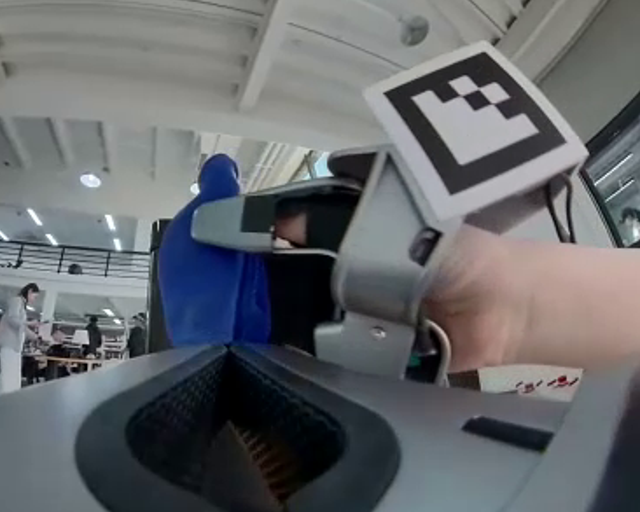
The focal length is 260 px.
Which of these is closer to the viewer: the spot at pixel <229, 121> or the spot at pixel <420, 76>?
The spot at pixel <420, 76>
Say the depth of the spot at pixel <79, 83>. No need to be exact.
104 cm
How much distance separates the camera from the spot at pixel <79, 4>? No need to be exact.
67 cm
